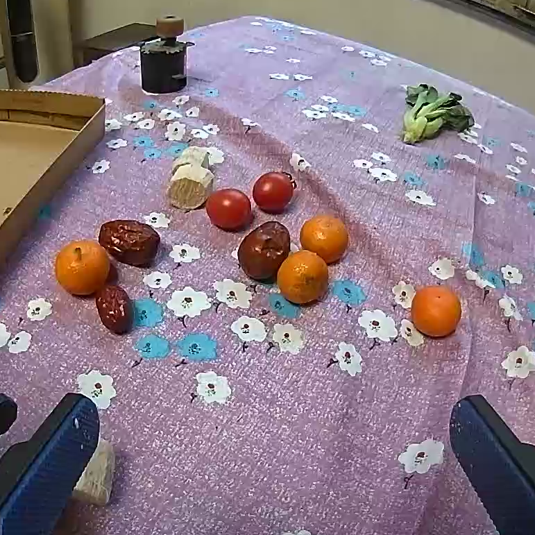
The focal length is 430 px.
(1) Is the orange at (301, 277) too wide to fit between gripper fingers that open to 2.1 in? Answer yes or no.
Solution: No.
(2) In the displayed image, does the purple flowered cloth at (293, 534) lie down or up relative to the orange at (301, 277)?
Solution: Down.
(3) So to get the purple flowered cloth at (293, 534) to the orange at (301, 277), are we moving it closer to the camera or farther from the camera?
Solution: Farther.
